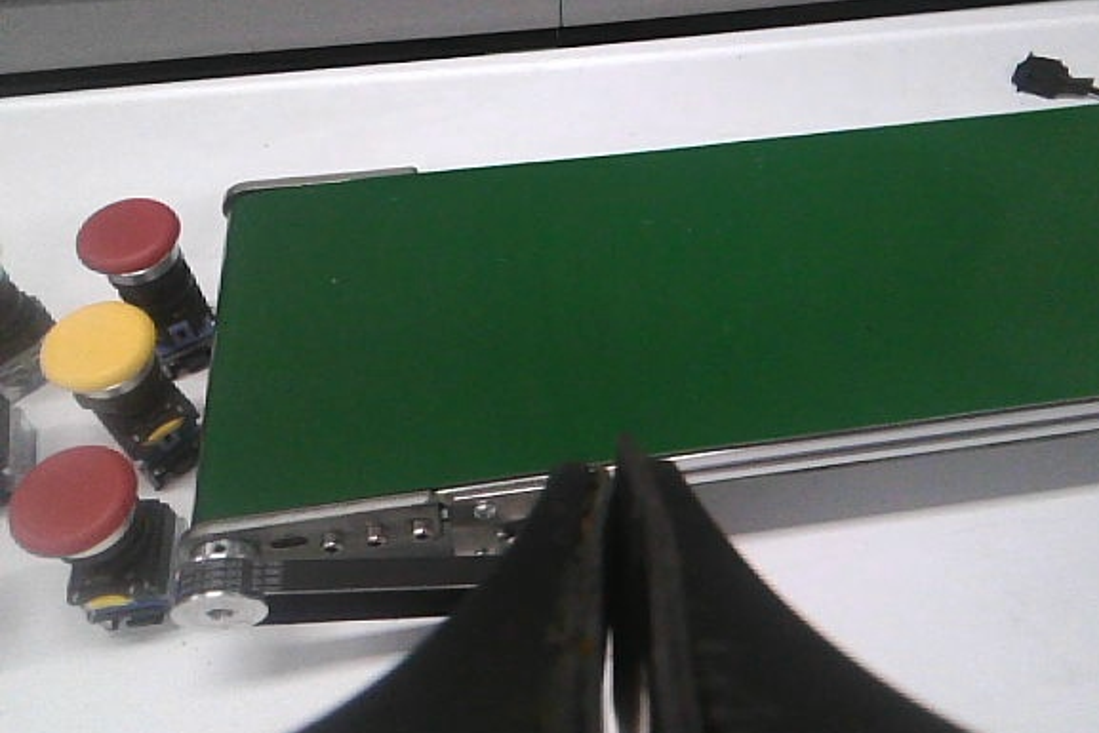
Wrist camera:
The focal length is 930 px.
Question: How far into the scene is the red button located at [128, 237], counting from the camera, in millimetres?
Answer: About 366 millimetres.

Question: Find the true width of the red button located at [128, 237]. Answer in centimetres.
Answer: About 3.8 centimetres.

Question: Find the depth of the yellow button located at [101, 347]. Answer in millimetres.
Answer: About 333 millimetres.

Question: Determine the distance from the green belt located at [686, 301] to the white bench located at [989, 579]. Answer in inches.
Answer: About 6.2 inches.

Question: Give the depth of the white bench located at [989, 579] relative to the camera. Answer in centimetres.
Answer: About 36.3 centimetres.

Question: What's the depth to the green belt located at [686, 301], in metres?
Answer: About 0.358 metres.

